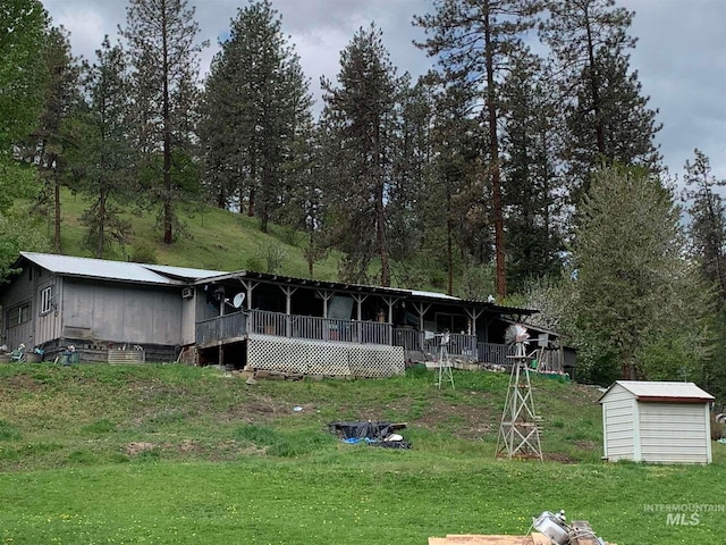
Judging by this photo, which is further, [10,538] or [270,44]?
[270,44]

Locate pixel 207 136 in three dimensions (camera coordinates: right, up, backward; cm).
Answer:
(-1117, 971, -6844)

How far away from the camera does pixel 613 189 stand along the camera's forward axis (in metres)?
35.3

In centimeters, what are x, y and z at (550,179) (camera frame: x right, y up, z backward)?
(1112, 547, -5656)

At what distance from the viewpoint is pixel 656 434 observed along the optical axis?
20812mm

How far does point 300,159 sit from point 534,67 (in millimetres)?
23903

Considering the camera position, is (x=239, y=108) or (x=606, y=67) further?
(x=239, y=108)

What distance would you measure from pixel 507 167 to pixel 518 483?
3875 cm

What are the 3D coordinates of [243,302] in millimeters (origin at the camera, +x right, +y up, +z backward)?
(-4204, -1056, -33562)

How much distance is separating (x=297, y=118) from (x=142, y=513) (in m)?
59.9

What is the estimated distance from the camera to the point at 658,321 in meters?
33.2

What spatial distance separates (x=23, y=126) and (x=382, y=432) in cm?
1147

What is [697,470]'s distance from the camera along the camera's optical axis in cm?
1927

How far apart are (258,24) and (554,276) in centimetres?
3050

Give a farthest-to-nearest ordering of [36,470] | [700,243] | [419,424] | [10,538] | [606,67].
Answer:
[700,243] > [606,67] > [419,424] > [36,470] > [10,538]

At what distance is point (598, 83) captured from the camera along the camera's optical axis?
4884 centimetres

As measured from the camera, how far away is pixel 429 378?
33.5m

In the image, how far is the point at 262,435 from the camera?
22156 mm

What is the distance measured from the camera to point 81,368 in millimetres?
28484

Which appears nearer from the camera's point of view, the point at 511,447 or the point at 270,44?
the point at 511,447

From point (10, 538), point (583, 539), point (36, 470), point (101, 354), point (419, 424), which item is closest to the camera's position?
point (583, 539)

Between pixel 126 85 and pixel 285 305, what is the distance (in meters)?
25.1

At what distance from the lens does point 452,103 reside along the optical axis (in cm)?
4244
